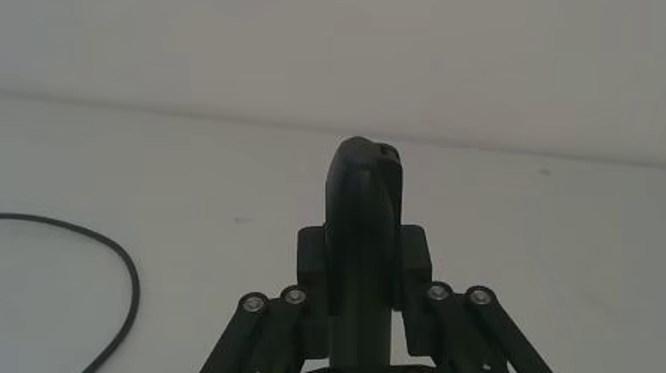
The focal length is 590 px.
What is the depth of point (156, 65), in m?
0.587
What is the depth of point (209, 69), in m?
0.579
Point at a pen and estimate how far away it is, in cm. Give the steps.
Location: (363, 192)
Edge pixels: (325, 252), (400, 253)
Apparent size = sqrt((400 - 325)^2 + (253 - 252)^2) = 75 px
Real size: about 1.9 cm
Distance = focal length * real size / apparent size = 590 * 1.9 / 75 = 14.9 cm
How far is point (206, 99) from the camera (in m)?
0.595
